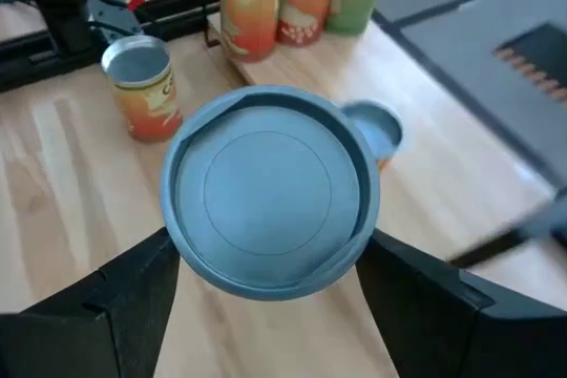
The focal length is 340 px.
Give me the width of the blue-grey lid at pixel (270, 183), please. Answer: The blue-grey lid at pixel (270, 183): about 63mm.
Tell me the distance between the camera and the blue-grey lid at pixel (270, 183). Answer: Around 104mm.
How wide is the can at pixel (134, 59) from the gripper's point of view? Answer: My estimate is 62mm.
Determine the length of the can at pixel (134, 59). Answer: Approximately 112mm.
